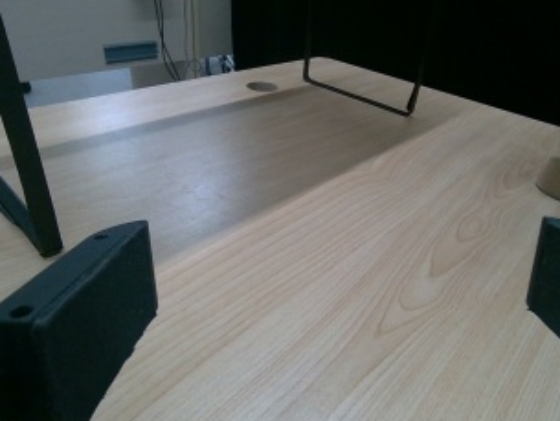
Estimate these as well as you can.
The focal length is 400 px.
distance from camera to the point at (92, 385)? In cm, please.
6.8

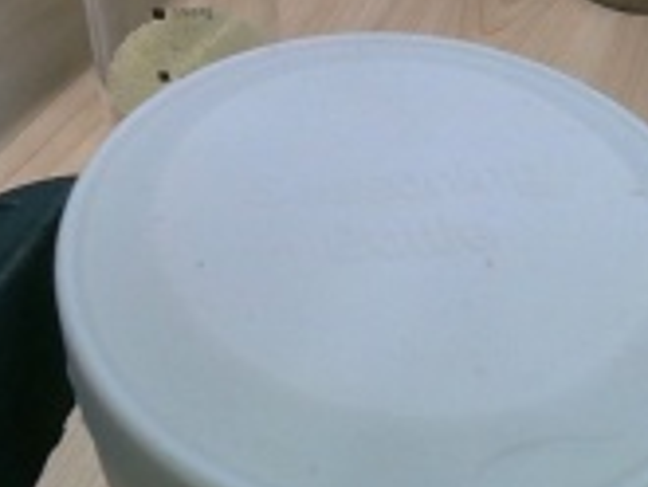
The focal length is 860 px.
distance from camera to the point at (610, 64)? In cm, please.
37.6

